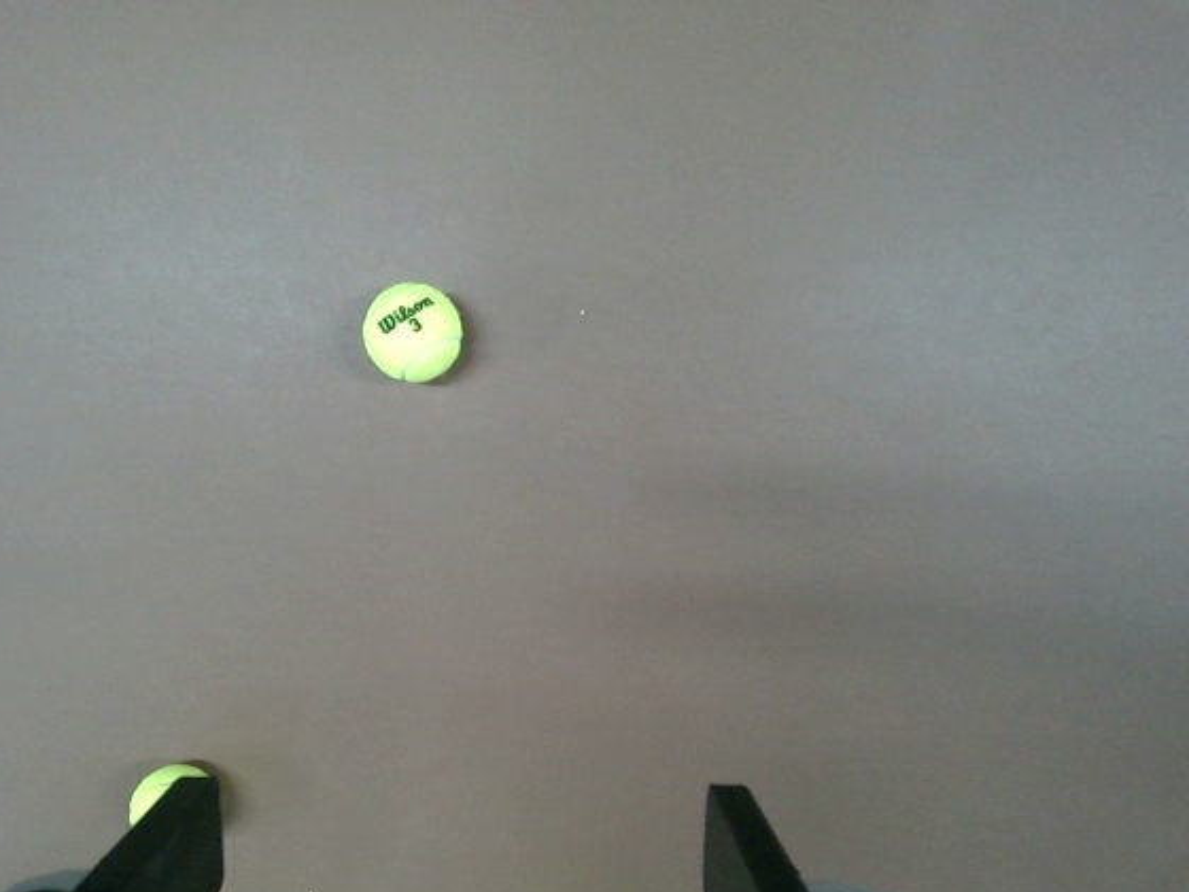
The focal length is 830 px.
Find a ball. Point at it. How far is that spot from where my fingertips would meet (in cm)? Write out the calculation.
Where the fingertips would meet: at (464, 830), depth ≈ 16.4 cm
Ball: at (412, 328), depth ≈ 56.1 cm
Ahead = object depth - fingertip depth = 56.1 - 16.4 = 39.7 cm
Right of the fingertips ≈ -6.0 cm
Down from the fingertips ≈ -19.2 cm
Straight-line distance = √(ahead² + right² + down²) = √(39.7² + (-6.0)² + (-19.2)²) = 44.5 cm
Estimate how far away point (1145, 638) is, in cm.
64.5
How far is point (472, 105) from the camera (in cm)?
58.8
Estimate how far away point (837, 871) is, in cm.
68.7
